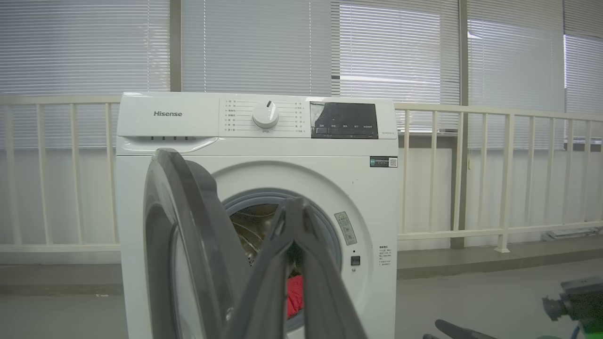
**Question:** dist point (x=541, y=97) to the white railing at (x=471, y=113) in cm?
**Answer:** Roughly 67 cm.

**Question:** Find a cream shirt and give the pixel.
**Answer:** No cream shirt in view.

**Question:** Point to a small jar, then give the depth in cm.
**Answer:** No small jar in this image.

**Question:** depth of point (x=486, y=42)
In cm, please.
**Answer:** Roughly 148 cm.

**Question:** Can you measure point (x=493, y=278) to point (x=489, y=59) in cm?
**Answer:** Roughly 141 cm.

